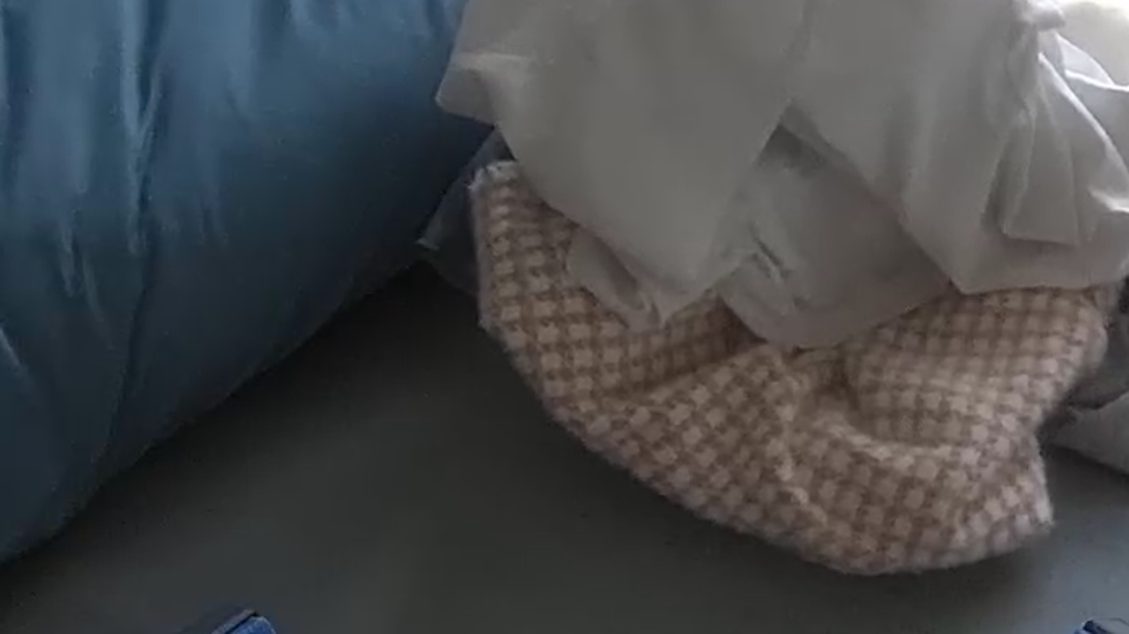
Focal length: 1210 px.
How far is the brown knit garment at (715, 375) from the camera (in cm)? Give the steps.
True size ≈ 23.8 cm
Opposite edges: (486, 326), (1038, 446)
Apparent size = √((1038 - 486)² + (446 - 326)²) = 565 px
Distance from the camera = focal length × true size / apparent size = 1210 × 23.8 / 565 = 51.0 cm
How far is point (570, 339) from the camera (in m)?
0.503
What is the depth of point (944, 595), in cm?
50.1
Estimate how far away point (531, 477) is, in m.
0.559
